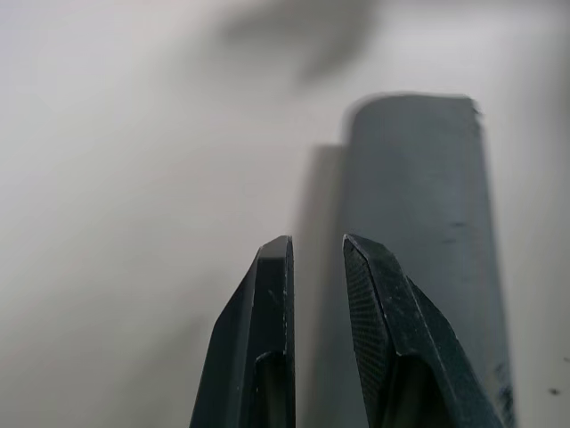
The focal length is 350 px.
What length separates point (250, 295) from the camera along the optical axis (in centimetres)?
7.1

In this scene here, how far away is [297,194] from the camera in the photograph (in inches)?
6.52

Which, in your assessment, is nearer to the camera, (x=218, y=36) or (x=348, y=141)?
(x=348, y=141)

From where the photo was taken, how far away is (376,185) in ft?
0.432

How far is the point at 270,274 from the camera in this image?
75 mm

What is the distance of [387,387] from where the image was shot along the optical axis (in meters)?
0.061

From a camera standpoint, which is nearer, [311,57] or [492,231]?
[492,231]

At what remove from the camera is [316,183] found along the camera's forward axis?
16.9 centimetres

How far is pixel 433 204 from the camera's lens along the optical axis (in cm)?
12.4

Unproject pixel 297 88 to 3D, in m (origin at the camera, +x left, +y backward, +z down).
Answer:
(-0.006, -0.203, -0.073)

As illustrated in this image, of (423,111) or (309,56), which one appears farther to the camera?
(309,56)

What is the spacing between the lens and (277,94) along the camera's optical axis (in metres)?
0.201

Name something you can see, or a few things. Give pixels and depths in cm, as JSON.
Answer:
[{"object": "case", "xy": [418, 222], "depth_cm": 12.0}]

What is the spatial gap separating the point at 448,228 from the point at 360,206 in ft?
0.101

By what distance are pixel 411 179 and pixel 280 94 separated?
4.05 inches

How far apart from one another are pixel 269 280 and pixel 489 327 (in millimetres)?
74

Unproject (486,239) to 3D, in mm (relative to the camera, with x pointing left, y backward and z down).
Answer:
(-69, -119, 8)
